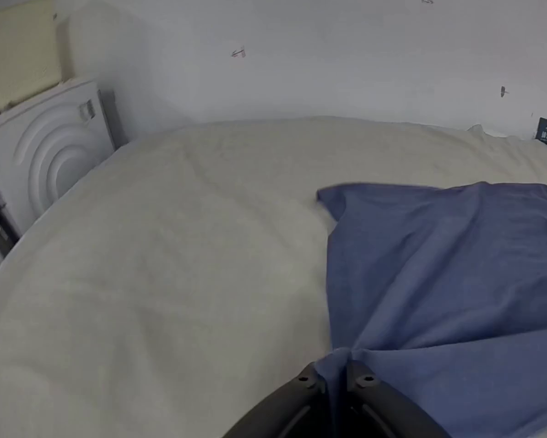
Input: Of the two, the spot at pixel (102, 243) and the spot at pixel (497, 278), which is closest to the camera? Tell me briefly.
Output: the spot at pixel (497, 278)
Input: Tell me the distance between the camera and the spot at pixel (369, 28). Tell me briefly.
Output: Looks like 688 mm.
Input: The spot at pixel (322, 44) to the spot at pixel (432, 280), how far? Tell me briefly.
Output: Roughly 861 mm.
